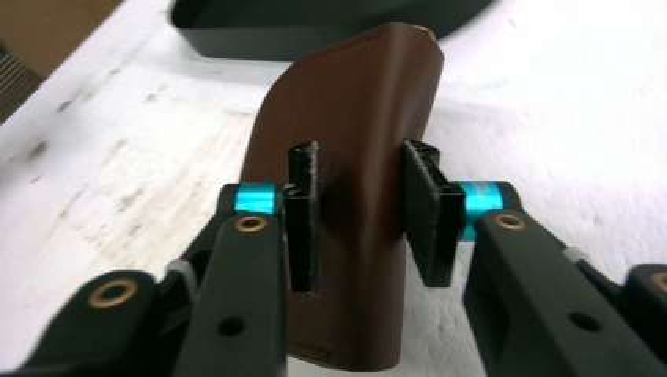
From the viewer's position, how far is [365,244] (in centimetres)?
9.7

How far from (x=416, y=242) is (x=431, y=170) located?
0.066 feet

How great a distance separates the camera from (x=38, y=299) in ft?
0.71

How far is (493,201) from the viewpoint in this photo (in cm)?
8.2

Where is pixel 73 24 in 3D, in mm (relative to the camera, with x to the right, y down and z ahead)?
(-1141, -721, 1490)

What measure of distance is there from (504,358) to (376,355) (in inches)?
1.46

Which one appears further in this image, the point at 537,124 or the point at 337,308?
the point at 537,124

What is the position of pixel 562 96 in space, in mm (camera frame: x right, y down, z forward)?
(93, -37, 138)

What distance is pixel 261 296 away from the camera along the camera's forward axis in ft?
0.18

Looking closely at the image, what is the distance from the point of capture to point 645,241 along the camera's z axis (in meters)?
0.10

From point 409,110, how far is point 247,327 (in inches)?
3.37

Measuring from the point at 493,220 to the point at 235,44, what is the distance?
24.1 centimetres

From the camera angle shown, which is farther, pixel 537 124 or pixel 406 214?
pixel 537 124

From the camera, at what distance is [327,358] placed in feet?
0.32

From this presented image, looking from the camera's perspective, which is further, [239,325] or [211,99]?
[211,99]

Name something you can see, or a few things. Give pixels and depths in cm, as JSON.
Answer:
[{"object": "case", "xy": [354, 157], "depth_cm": 10.6}, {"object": "tray", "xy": [236, 30], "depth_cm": 23.9}]

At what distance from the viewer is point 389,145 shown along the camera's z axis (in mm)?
104

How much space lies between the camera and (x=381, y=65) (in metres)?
0.11
